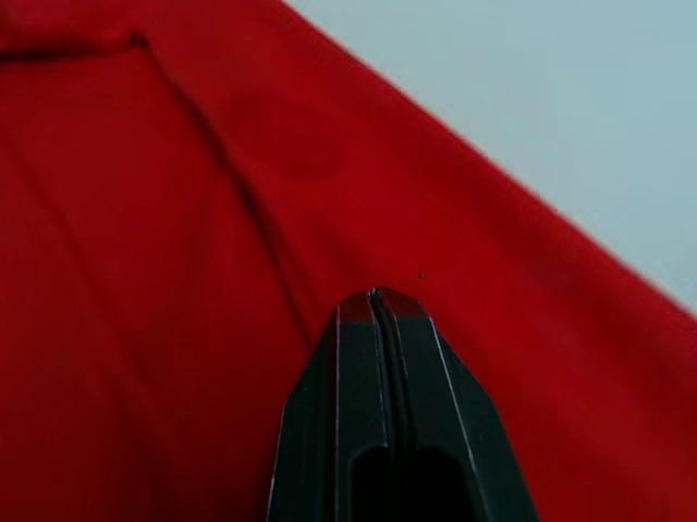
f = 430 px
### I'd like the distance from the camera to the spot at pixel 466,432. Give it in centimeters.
5.7

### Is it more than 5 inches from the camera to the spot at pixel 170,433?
No.

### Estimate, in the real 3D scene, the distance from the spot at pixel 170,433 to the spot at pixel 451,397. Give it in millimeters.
55

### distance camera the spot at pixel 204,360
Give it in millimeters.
90

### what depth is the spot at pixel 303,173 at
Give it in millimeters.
119

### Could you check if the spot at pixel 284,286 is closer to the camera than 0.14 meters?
Yes.

